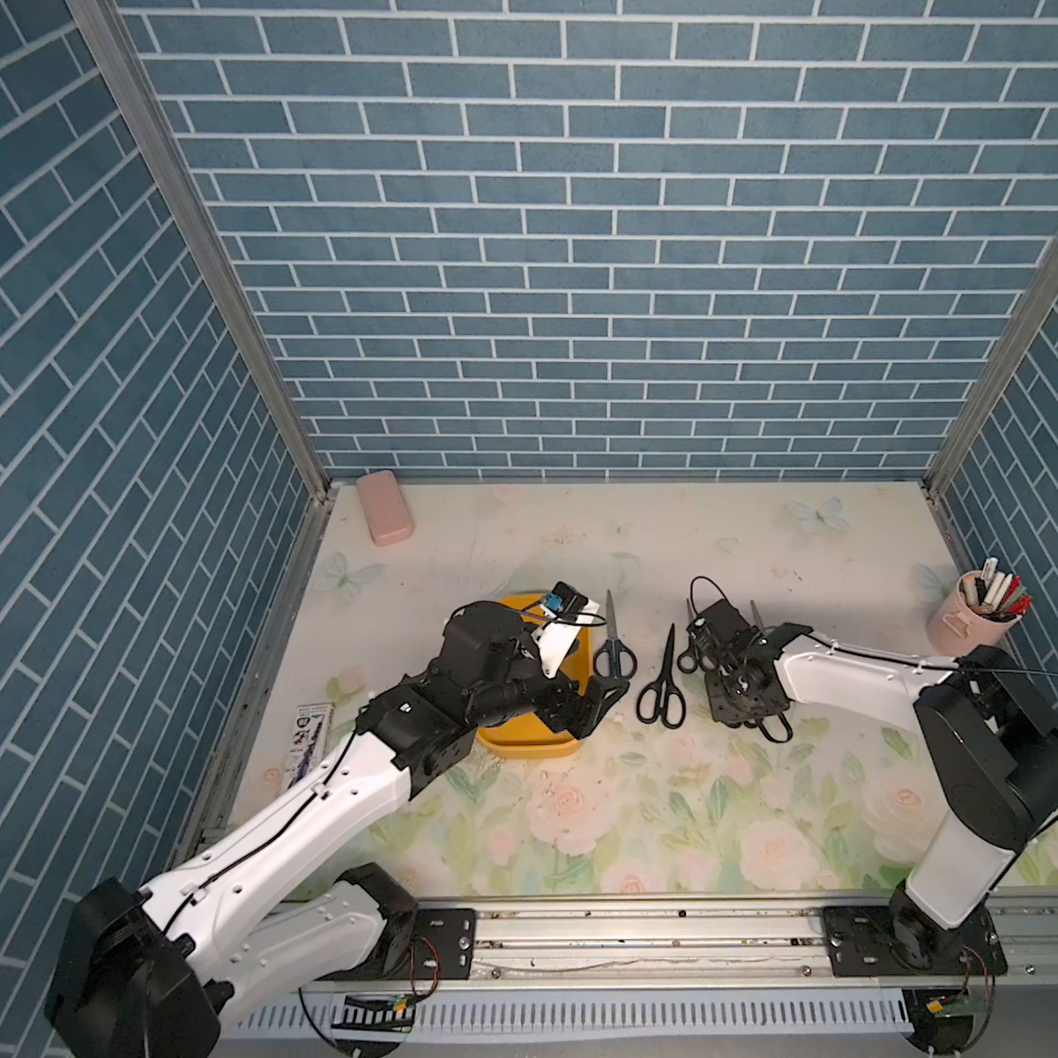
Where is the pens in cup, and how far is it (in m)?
(994, 592), 0.957 m
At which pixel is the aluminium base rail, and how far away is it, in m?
(1056, 943), 0.777 m
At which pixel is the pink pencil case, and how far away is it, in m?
(388, 517), 1.165 m
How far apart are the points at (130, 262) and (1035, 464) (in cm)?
126.6
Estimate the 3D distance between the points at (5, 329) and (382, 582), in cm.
58.4
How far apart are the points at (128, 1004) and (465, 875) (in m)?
0.460
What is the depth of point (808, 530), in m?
1.177
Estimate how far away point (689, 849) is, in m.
0.826
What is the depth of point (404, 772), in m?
0.523
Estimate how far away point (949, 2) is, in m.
0.715
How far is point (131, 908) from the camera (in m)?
0.407
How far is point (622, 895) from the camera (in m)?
0.792
